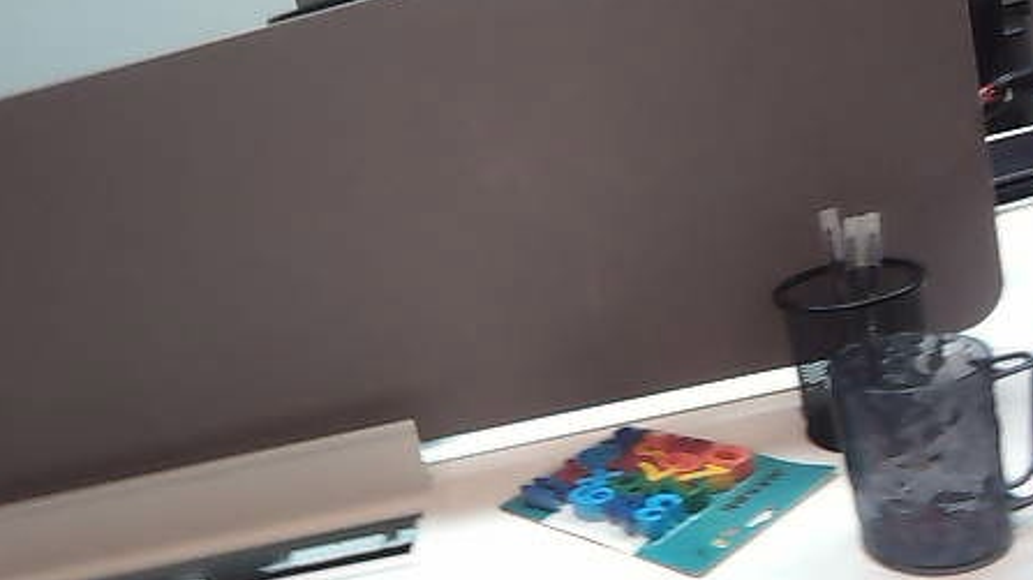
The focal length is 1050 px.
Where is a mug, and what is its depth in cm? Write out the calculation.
Pixel: (916, 391)
Edge pixels: (939, 335), (944, 570)
Apparent size = √((944 − 939)² + (570 − 335)²) = 235 px
Physical size ≈ 11.5 cm
Depth = focal length × physical size / apparent size = 1050 × 11.5 / 235 = 51.4 cm
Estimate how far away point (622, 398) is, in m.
0.774
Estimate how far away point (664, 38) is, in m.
0.694
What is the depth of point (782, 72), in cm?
69.5
